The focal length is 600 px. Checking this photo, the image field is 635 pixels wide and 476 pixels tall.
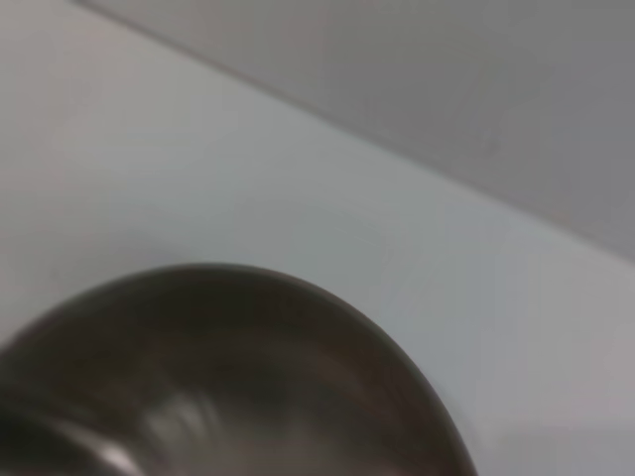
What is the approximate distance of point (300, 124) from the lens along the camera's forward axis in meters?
0.413

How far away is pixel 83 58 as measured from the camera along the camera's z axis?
0.425 meters

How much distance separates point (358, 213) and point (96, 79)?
0.204m

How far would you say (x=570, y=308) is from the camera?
349 mm

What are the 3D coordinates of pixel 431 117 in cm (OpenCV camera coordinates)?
(6.6, -7.6, 37.4)

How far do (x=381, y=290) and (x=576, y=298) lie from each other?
0.115 m

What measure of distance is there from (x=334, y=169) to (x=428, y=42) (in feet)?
0.330

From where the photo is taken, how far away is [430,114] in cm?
37.3

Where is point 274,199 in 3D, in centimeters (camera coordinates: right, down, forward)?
(-3.1, -2.5, 37.6)

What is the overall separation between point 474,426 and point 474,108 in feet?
0.586

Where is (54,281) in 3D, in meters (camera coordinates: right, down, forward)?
(-0.146, 0.023, 0.328)

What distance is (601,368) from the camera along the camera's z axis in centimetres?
33.1

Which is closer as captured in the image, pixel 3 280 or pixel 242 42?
pixel 3 280

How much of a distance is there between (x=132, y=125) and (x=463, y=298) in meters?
0.239

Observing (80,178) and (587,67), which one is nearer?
(587,67)

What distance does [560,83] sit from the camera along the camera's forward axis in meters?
0.316

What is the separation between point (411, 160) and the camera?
40.6cm

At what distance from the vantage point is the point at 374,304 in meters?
0.341

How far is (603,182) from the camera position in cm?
34.9

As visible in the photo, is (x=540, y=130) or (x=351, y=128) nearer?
(x=540, y=130)
